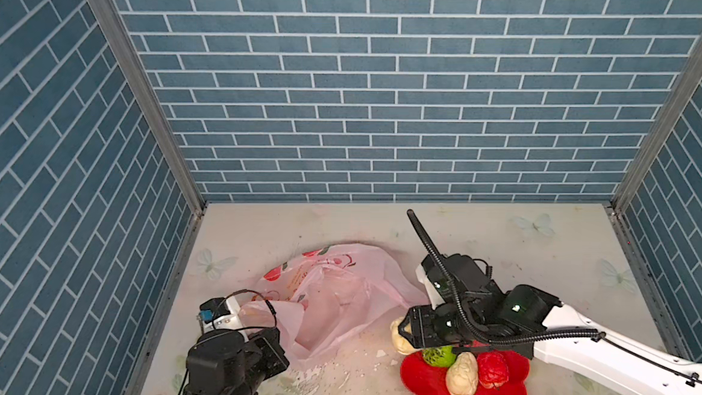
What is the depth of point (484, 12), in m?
0.87
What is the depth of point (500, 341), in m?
0.54
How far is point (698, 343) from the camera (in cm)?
96.7
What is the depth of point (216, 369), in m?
0.53
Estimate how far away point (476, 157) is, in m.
1.16
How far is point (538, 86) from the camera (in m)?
1.00
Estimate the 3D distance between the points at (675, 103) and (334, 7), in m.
0.78
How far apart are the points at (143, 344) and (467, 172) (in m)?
0.90
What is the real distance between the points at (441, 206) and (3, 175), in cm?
91.6
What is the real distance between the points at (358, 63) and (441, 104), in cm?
21.4
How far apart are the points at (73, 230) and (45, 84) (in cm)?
24.3
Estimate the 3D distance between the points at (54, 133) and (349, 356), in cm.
67.0
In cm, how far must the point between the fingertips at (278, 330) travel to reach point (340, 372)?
22.0
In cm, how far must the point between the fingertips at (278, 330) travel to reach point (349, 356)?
23.3
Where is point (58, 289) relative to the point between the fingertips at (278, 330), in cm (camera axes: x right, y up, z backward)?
-36.6, 7.3, 1.5
